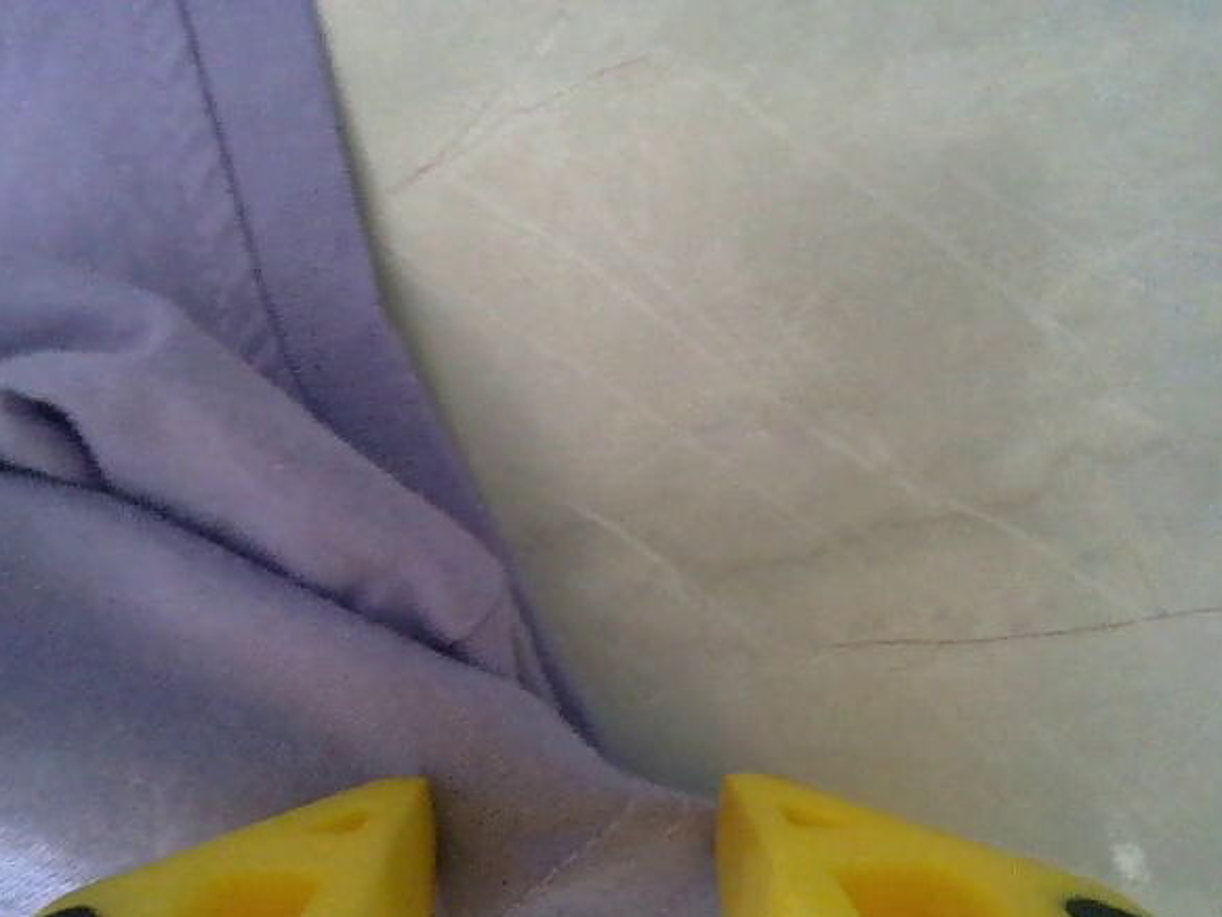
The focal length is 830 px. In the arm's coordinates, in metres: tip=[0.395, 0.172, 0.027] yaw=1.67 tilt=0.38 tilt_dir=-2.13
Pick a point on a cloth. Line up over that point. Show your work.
Cloth: at (207, 598)
Spot straight below the gripper: (575, 815)
Error right in the image ≈ -0.041 m
Error up in the image ≈ 0.024 m
Image right, in the arm's axes = (cos(yaw), sin(yaw)) = (cos(1.67), sin(1.67)) = (-0.099, 0.995)
Image up, in the arm's axes = (-sin(yaw), cos(yaw)) = (-0.995, -0.099)
Move = error right × image right + error up × image up = -0.041 × (-0.099, 0.995) + 0.024 × (-0.995, -0.099) = (-0.020, -0.043) m
Target = tip + move = (0.395, 0.172) + (-0.020, -0.043) = (0.375, 0.129) m
Distance to move = √((-0.020)² + (-0.043)²) = 0.047 m
Lined up to begin with (within 0.02 m)? 0.047 ≥ 0.02, so no
